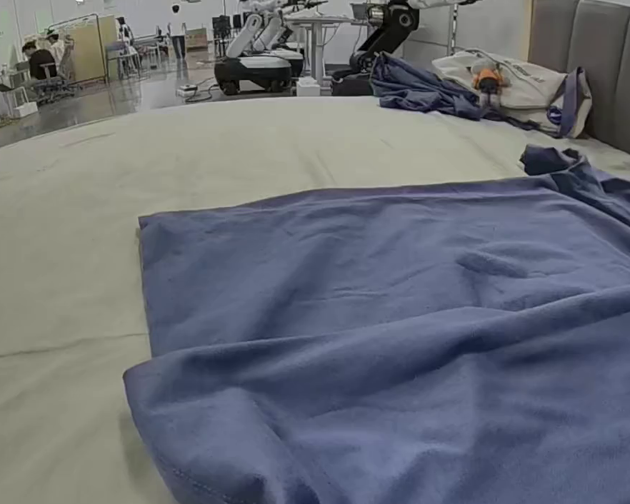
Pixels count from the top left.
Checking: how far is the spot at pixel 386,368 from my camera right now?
16.5 centimetres

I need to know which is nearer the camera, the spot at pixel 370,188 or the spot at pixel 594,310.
the spot at pixel 594,310

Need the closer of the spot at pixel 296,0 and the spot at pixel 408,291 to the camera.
the spot at pixel 408,291

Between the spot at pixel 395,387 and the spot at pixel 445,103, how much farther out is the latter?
66.8 centimetres

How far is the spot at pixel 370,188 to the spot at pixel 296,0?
412.4 centimetres

